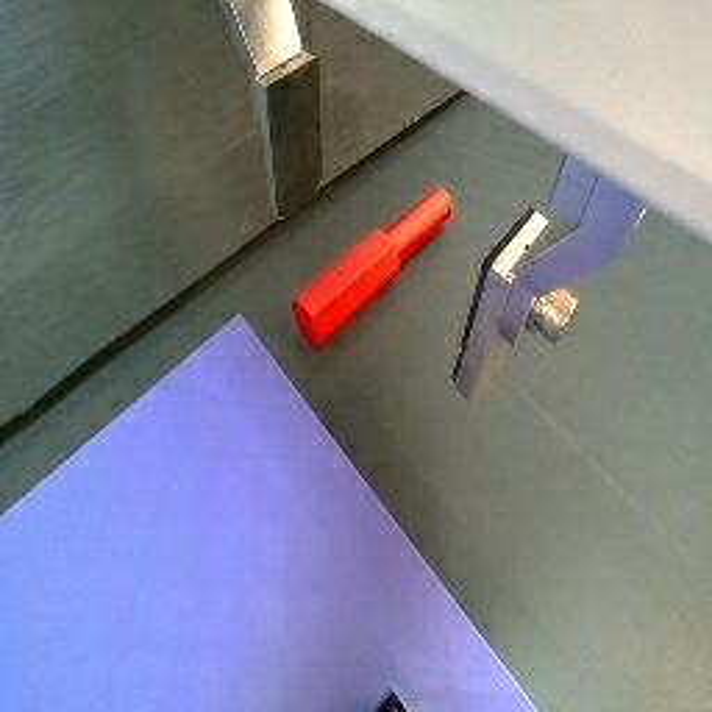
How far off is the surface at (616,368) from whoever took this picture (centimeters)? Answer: The surface at (616,368) sits about 20.8 cm away.
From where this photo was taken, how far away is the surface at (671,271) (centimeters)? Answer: Roughly 23.6 cm.
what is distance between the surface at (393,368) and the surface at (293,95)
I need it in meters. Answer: My estimate is 0.102 m.
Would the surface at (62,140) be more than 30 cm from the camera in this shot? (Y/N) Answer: N
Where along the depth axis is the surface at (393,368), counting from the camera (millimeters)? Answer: About 210 mm.
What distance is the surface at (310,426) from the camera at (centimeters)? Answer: Maybe 13.5 cm.
